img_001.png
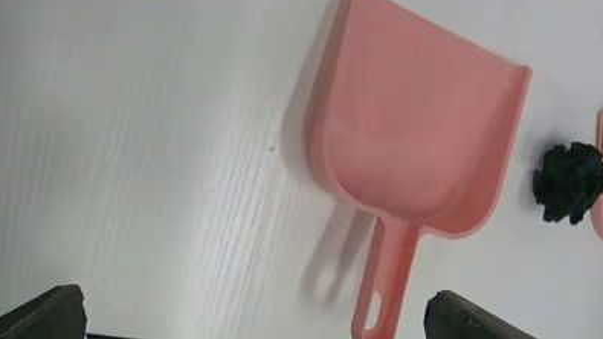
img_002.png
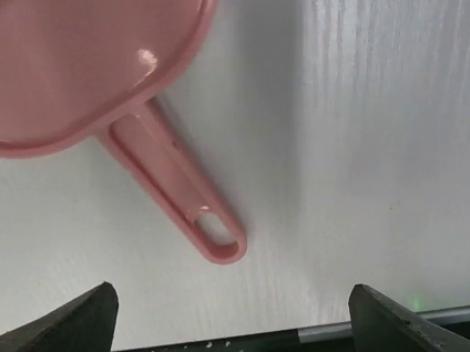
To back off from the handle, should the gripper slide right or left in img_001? Left
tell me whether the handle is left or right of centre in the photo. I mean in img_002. Left
